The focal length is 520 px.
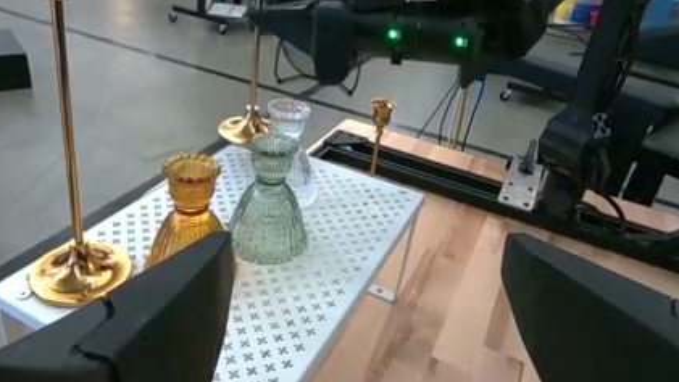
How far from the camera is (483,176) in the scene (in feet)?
2.907

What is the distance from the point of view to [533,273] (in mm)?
97

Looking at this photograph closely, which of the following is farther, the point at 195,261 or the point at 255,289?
the point at 255,289

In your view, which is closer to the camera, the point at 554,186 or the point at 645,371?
the point at 645,371

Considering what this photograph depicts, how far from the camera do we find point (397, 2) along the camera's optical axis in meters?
0.432

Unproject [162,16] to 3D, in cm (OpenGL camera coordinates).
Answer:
(-142.4, 139.7, -406.3)

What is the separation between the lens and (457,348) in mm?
574

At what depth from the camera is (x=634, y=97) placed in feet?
3.122

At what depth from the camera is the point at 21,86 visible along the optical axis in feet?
9.128

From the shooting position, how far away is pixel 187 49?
352.3 cm

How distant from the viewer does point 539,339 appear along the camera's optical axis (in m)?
0.095

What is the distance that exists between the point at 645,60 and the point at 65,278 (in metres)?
1.233

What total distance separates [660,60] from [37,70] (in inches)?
123.40

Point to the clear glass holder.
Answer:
[289,124]

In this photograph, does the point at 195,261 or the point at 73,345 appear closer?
the point at 73,345

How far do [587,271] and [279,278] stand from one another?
13.46 inches

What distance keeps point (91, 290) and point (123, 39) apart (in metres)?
3.647

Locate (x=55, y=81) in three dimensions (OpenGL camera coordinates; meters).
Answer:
(-1.627, 0.628, -2.897)
